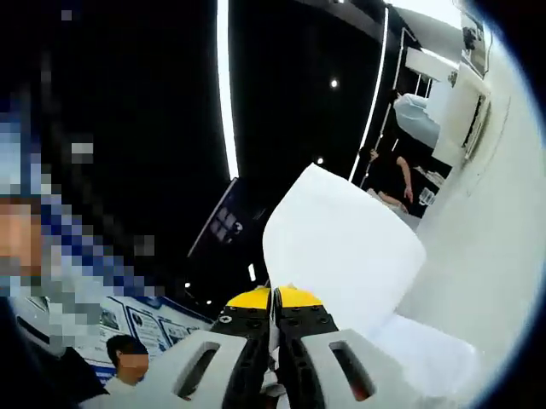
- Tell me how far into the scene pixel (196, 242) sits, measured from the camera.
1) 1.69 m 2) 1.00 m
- 2)
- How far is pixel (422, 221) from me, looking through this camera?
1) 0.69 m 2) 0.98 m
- 1)
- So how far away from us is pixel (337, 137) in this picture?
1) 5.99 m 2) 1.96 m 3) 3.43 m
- 3)
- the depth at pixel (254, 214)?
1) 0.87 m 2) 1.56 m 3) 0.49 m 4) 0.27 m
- 1)
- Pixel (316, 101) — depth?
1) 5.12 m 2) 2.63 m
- 2)
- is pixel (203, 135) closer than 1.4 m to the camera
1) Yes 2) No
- 2)
